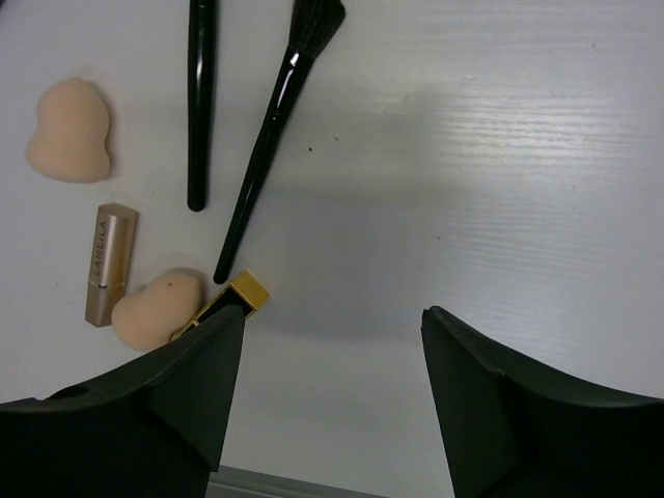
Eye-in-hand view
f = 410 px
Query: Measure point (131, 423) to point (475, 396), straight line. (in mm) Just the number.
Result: 71
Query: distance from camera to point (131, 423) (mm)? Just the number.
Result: 68
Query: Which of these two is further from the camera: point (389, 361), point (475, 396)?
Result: point (389, 361)
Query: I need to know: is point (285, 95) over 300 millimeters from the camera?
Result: No
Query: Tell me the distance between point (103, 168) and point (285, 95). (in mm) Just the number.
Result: 115
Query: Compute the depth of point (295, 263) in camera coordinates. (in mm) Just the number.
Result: 243
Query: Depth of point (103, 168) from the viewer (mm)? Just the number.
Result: 233
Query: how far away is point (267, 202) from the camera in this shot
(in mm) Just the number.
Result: 236
